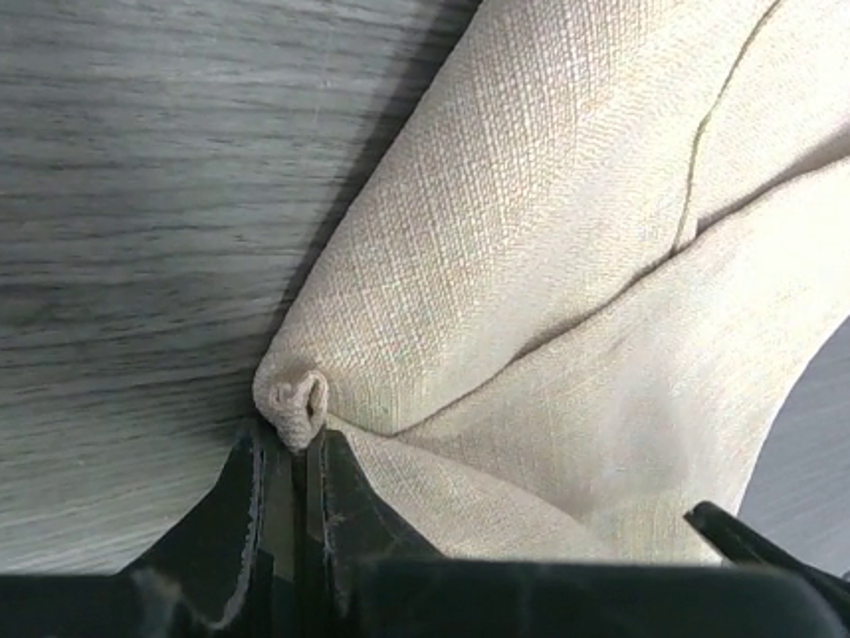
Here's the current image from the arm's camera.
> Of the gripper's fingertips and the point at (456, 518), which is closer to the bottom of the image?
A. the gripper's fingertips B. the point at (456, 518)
B.
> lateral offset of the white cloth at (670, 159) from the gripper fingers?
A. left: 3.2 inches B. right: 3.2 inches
B.
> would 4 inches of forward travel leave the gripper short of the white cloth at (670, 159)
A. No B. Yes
A.
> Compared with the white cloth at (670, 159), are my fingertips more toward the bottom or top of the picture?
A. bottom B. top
A.
